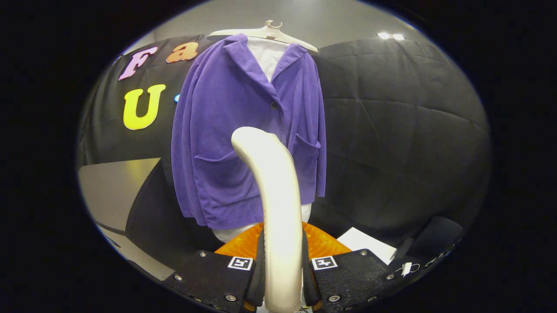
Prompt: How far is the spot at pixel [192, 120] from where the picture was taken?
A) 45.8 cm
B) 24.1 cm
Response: B

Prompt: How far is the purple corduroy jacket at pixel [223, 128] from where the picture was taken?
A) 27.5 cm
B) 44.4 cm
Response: A

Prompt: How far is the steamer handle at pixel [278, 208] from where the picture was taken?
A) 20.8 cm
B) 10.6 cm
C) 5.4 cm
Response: B

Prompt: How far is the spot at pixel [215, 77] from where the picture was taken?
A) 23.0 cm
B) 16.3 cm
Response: A

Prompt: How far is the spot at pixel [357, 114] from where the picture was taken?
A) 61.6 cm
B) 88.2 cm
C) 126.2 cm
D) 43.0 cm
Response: A

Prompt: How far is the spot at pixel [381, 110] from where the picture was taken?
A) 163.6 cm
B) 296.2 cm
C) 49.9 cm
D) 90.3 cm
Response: C

